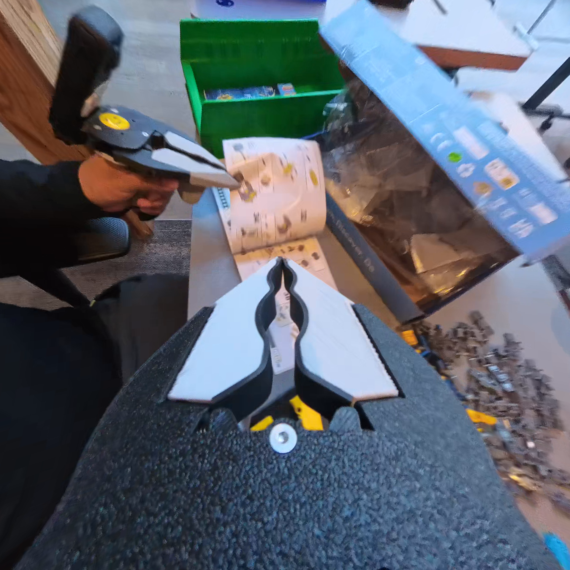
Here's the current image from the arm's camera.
Q: How far does the camera sit from the spot at column 392, row 365?
A: The spot at column 392, row 365 sits about 73 mm away.
Q: I want the one farther from the camera, the spot at column 568, row 66 or the spot at column 297, row 174.
A: My answer is the spot at column 568, row 66.
Q: Guess how far the spot at column 173, row 76 is from the lens.
A: About 1577 mm from the camera.
Q: Camera distance of the spot at column 36, row 451?
A: 232 mm or so.
Q: Tell me how far into the scene the spot at column 401, row 77 sits, measured from the camera.
A: It's 227 mm away.
Q: For this image, determine the depth of the spot at column 397, row 133.
A: About 304 mm from the camera.
Q: Measure the straight-line distance from the spot at column 297, row 174 to the spot at column 568, row 66.
A: About 2537 mm.
